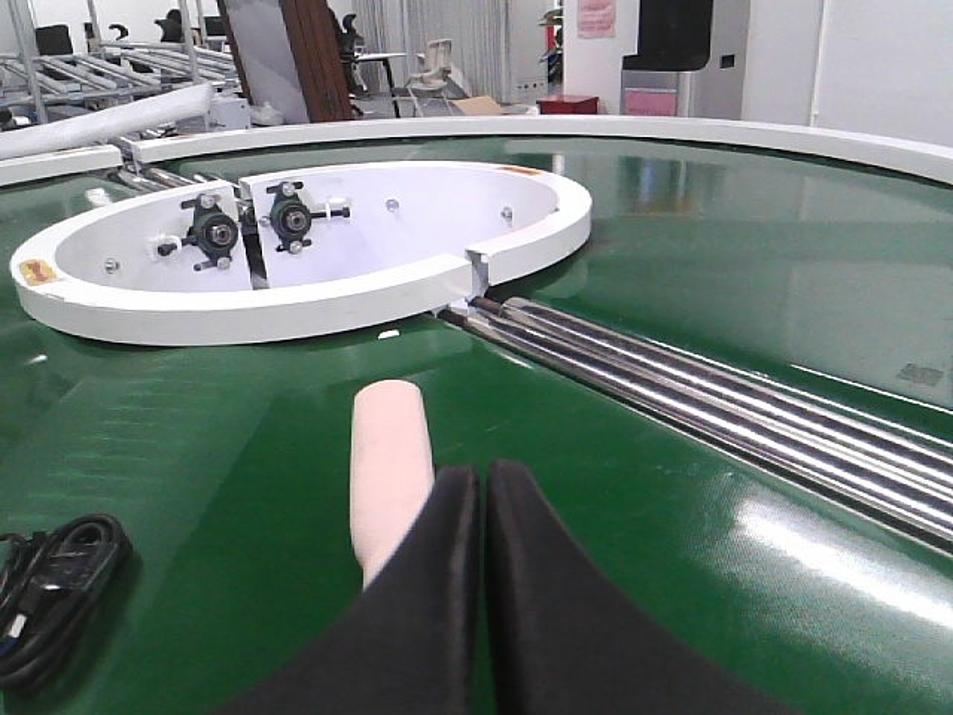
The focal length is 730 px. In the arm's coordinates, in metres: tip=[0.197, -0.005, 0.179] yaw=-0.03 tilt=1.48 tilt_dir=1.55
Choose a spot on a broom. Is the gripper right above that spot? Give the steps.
Broom: at (387, 453)
Going straight down, the gripper lands: below the picture
Offset right in the picture: about -0.045 m
Offset up in the picture: about 0.190 m
Picture right, in the arm's axes = (cos(yaw), sin(yaw)) = (cos(-0.03), sin(-0.03)) = (1.000, -0.030)
Picture up, in the arm's axes = (-sin(yaw), cos(yaw)) = (0.030, 1.000)
Move = offset right * picture right + offset up * picture up = -0.045 * (1.000, -0.030) + 0.190 * (0.030, 1.000) = (-0.039, 0.191) m
Target = tip + move = (0.197, -0.005) + (-0.039, 0.191) = (0.158, 0.186) m
Distance to move = sqrt((-0.039)^2 + 0.191^2) = 0.195 m
Lined up (within 0.02 m)? 0.195 >= 0.02, so no
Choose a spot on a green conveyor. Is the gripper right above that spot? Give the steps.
Green conveyor: at (222, 431)
Going straight down, the gripper lands: below the picture
Offset right in the picture: about -0.171 m
Offset up in the picture: about 0.314 m
Picture right, in the arm's axes = (cos(yaw), sin(yaw)) = (cos(-0.03), sin(-0.03)) = (1.000, -0.030)
Picture up, in the arm's axes = (-sin(yaw), cos(yaw)) = (0.030, 1.000)
Move = offset right * picture right + offset up * picture up = -0.171 * (1.000, -0.030) + 0.314 * (0.030, 1.000) = (-0.162, 0.319) m
Target = tip + move = (0.197, -0.005) + (-0.162, 0.319) = (0.035, 0.314) m
Distance to move = sqrt((-0.162)^2 + 0.319^2) = 0.358 m
Lined up (within 0.02 m)? 0.358 >= 0.02, so no
